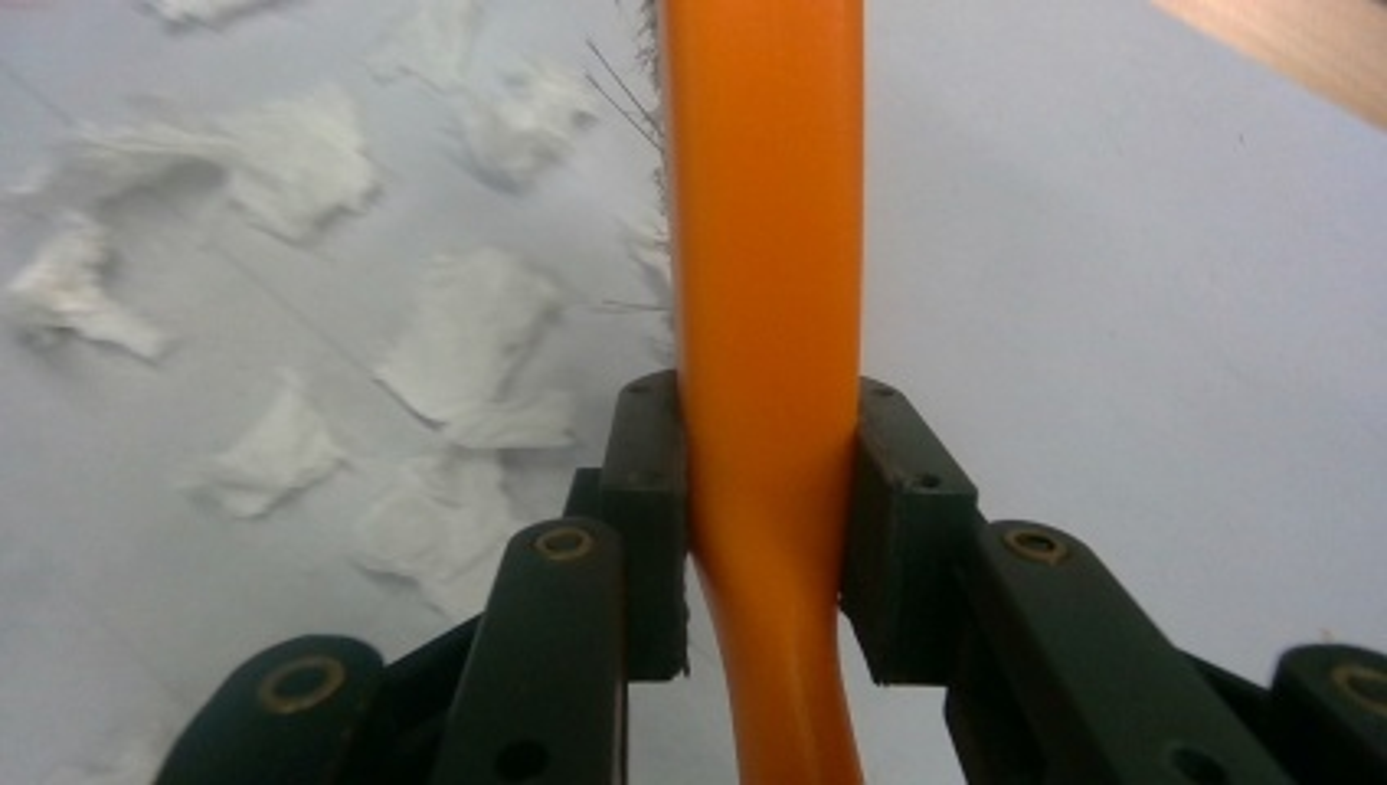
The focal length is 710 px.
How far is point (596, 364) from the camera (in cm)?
21.6
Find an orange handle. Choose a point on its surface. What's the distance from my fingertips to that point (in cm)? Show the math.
Where the fingertips would meet: at (748, 433), depth ≈ 11.2 cm
Orange handle: at (763, 57), depth ≈ 7.6 cm
Ahead = object depth - fingertip depth = 7.6 - 11.2 = -3.6 cm
Right of the fingertips ≈ -0.1 cm
Down from the fingertips ≈ -4.3 cm
Total distance = √(ahead² + right² + down²) = √((-3.6)² + (-0.1)² + (-4.3)²) = 5.6 cm
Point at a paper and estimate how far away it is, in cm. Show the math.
Position in the image: (286, 453)
Opposite edges: (232, 514), (316, 414)
Span in pixels = √((316 - 232)² + (514 - 414)²) = 131 px
True span ≈ 3.4 cm
Depth = focal length × true span / span in pixels = 710 × 3.4 / 131 = 18.4 cm
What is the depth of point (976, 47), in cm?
26.6
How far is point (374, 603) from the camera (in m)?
0.191
